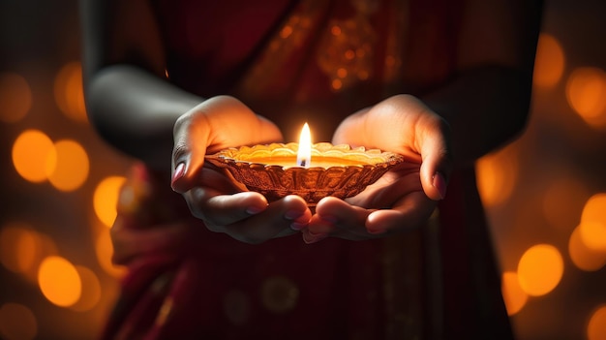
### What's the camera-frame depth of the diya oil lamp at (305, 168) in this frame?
From the lens, the diya oil lamp at (305, 168) is about 72.6 cm away.

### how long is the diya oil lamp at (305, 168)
The longest measurement of the diya oil lamp at (305, 168) is around 14.0 cm.

